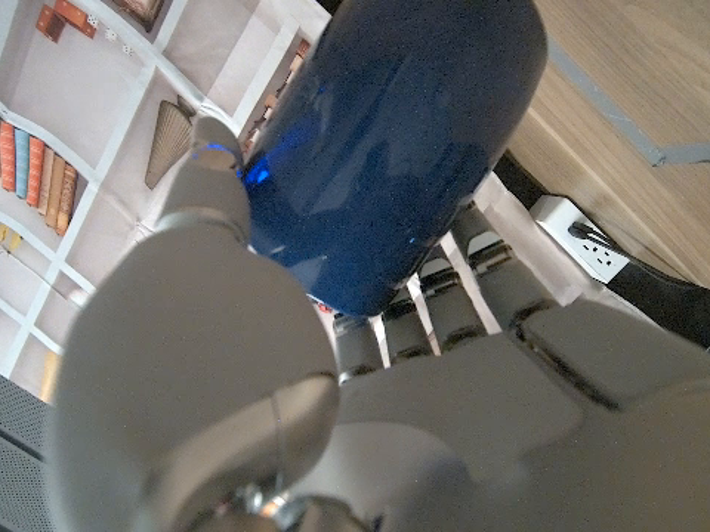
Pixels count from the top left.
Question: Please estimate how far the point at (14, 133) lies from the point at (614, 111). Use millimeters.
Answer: 772

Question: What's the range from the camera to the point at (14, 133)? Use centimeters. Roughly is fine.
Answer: 51

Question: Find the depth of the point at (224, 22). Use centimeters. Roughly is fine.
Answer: 46

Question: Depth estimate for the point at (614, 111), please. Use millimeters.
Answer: 269

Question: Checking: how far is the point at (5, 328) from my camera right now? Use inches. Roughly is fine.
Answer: 23

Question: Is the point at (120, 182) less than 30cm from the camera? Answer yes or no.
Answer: No.

